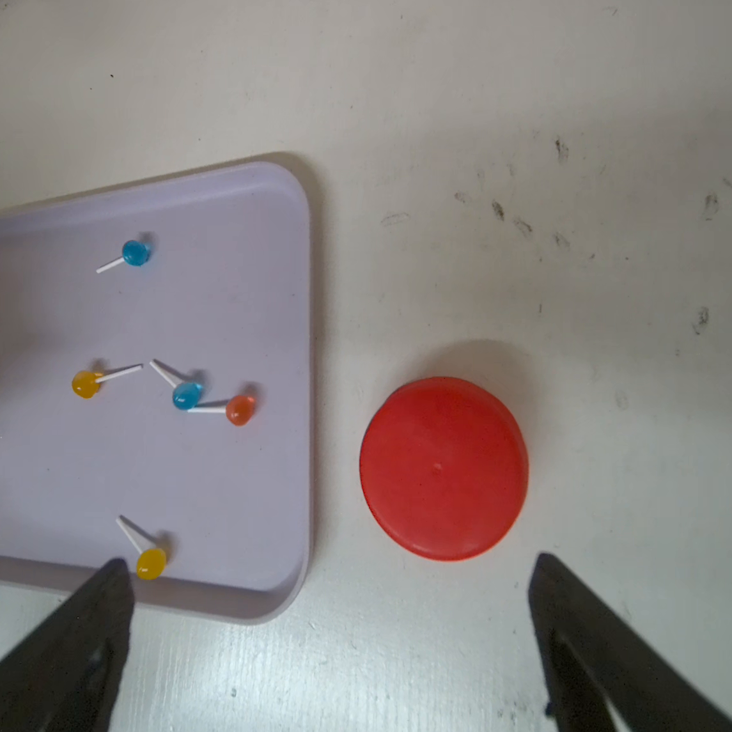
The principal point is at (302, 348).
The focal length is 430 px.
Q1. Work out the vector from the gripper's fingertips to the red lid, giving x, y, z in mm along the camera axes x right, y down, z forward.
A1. (49, -9, 77)

